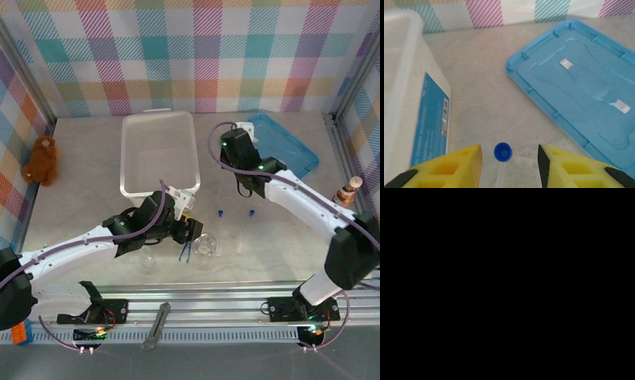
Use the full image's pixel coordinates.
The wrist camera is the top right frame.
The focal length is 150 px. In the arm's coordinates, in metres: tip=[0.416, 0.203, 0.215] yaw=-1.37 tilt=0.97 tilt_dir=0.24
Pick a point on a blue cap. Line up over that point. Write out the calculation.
Blue cap: at (502, 151)
Spot straight below the gripper: (513, 160)
Error right in the image ≈ -0.009 m
Error up in the image ≈ 0.007 m
Image right, in the arm's axes = (cos(yaw), sin(yaw)) = (cos(-1.37), sin(-1.37)) = (0.199, -0.980)
Image up, in the arm's axes = (-sin(yaw), cos(yaw)) = (0.980, 0.199)
Move = error right * image right + error up * image up = -0.009 * (0.199, -0.980) + 0.007 * (0.980, 0.199) = (0.005, 0.010) m
Goal = tip + move = (0.416, 0.203) + (0.005, 0.010) = (0.421, 0.213) m
Distance to move = sqrt(0.005^2 + 0.010^2) = 0.011 m
Lined up already (within 0.02 m)? 0.011 < 0.02, so yes
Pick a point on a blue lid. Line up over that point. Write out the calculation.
Blue lid: at (580, 90)
Spot straight below the gripper: (513, 160)
Error right in the image ≈ 0.136 m
Error up in the image ≈ 0.149 m
Image right, in the arm's axes = (cos(yaw), sin(yaw)) = (cos(-1.37), sin(-1.37)) = (0.199, -0.980)
Image up, in the arm's axes = (-sin(yaw), cos(yaw)) = (0.980, 0.199)
Move = error right * image right + error up * image up = 0.136 * (0.199, -0.980) + 0.149 * (0.980, 0.199) = (0.173, -0.104) m
Goal = tip + move = (0.416, 0.203) + (0.173, -0.104) = (0.589, 0.099) m
Distance to move = sqrt(0.173^2 + (-0.104)^2) = 0.202 m
Lined up already (within 0.02 m)? 0.202 >= 0.02, so no
